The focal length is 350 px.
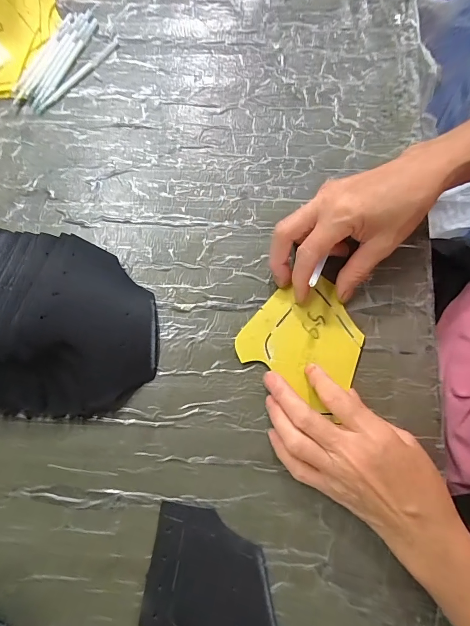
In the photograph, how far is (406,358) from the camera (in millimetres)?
312

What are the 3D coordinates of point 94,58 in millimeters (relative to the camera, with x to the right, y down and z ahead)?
(-146, -263, 364)

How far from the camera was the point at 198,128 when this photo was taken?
35.6 centimetres

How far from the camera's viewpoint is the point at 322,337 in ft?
1.027

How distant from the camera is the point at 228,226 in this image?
336 mm

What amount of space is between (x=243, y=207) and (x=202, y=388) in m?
0.174

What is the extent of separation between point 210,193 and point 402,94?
21.0cm

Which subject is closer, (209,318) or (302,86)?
(209,318)

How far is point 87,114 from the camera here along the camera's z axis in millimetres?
353

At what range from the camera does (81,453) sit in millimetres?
288

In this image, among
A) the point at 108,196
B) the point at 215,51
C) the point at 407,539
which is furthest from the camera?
the point at 215,51

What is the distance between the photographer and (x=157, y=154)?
13.71 inches

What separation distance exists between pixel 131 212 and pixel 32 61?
192 millimetres

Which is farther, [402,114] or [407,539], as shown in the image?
[402,114]

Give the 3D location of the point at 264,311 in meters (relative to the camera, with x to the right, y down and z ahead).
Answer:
(0.026, -0.001, 0.315)

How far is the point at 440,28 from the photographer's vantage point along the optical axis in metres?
0.740

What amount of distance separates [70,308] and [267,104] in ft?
0.905

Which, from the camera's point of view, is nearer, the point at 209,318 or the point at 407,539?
the point at 407,539

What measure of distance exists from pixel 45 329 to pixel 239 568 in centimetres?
23.9

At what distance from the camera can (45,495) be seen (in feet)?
0.919

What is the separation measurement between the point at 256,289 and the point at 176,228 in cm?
9.6

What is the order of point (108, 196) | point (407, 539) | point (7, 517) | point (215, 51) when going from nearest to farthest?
1. point (407, 539)
2. point (7, 517)
3. point (108, 196)
4. point (215, 51)

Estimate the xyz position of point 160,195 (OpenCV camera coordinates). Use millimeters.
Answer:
(-72, -113, 340)
